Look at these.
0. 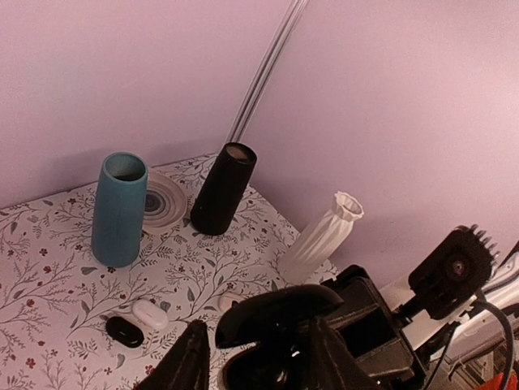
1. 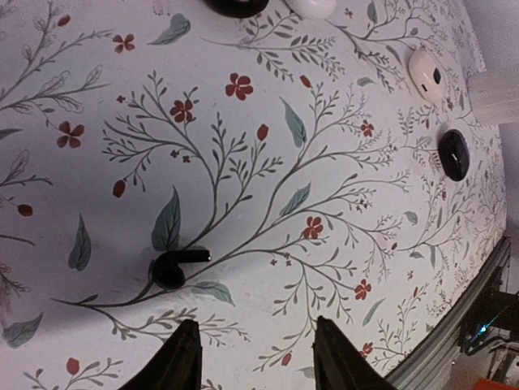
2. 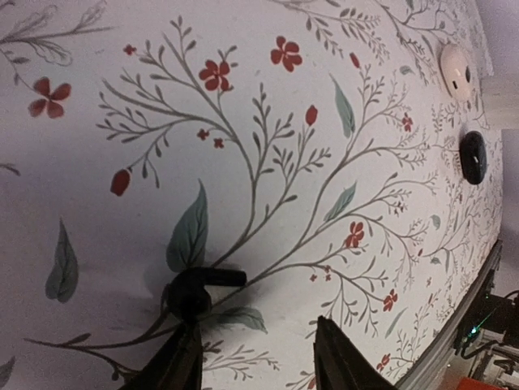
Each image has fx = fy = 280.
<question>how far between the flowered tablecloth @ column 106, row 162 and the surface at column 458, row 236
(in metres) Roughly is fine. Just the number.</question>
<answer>0.31</answer>
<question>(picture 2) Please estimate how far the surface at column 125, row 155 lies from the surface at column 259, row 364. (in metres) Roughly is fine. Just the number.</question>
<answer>0.11</answer>
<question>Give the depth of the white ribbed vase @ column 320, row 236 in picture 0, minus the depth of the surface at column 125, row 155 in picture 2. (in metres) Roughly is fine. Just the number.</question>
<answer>0.46</answer>
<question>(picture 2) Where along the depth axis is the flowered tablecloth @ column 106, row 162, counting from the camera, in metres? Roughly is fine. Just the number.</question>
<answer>0.08</answer>
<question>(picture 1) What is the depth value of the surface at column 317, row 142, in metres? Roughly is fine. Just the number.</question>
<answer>0.17</answer>
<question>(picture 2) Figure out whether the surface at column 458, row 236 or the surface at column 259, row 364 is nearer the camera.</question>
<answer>surface at column 259, row 364</answer>
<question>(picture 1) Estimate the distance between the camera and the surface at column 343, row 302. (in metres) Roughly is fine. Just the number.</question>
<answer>0.18</answer>
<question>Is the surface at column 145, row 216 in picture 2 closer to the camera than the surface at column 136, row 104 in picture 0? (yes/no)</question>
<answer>Yes.</answer>
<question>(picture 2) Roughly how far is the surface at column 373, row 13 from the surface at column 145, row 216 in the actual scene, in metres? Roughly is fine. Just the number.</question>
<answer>0.18</answer>
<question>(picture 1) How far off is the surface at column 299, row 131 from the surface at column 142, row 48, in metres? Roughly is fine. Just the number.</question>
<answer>0.10</answer>
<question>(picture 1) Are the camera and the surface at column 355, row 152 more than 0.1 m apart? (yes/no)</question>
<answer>Yes.</answer>
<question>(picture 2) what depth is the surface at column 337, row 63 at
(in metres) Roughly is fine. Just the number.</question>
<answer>0.13</answer>
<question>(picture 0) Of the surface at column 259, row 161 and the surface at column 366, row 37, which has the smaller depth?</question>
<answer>surface at column 366, row 37</answer>
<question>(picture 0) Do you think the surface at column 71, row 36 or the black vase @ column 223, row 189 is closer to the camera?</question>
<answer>surface at column 71, row 36</answer>
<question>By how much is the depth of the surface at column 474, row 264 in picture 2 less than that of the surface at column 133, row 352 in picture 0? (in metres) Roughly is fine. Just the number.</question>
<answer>0.06</answer>
